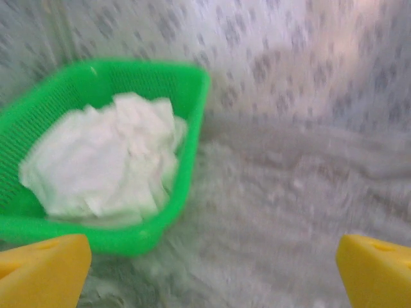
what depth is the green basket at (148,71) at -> 0.474 metres
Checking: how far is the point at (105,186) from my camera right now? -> 0.285 metres
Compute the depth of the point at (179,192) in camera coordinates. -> 0.241 metres
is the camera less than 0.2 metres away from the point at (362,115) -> no
